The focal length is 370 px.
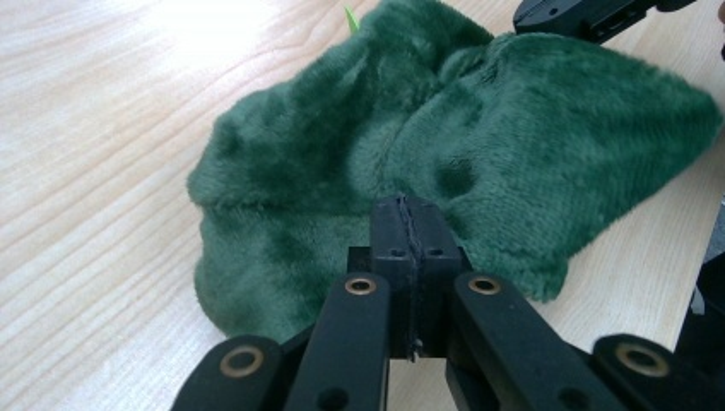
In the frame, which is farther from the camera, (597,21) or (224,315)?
(597,21)

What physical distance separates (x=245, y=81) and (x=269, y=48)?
0.030 m

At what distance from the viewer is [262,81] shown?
209 millimetres

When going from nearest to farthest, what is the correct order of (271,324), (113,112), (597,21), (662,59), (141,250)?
(271,324)
(597,21)
(141,250)
(113,112)
(662,59)

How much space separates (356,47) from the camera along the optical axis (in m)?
0.146

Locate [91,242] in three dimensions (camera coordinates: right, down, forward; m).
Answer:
(-0.116, 0.016, 0.158)

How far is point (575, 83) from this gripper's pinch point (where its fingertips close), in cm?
7.4

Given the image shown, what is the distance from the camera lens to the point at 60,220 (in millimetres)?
160

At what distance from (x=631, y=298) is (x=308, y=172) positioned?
0.165m

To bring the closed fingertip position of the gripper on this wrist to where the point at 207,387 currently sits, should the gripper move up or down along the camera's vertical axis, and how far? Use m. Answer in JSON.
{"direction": "down", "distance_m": 0.019}

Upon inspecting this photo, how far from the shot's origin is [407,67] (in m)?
0.157

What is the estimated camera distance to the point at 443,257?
77 millimetres

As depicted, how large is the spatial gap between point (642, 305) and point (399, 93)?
15.3 centimetres

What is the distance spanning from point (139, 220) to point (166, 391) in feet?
0.241

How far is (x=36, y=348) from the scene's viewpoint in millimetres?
138

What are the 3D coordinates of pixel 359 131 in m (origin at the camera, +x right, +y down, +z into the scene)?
(-0.001, -0.030, 0.149)

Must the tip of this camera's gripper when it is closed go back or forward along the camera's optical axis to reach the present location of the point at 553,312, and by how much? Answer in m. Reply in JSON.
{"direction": "forward", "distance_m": 0.056}

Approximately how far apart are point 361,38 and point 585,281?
0.501ft

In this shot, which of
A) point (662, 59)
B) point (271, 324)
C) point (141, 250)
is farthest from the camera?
point (662, 59)

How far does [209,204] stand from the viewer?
10.3cm

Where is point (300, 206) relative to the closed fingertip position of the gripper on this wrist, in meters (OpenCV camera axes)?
(-0.029, -0.007, 0.003)

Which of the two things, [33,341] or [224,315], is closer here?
[224,315]

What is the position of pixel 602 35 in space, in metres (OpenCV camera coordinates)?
(0.087, -0.062, 0.134)

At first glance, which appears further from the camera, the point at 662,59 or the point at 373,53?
the point at 662,59

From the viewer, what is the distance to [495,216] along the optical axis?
0.312 feet

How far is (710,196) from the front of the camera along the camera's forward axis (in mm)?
212

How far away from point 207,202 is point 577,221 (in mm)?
106
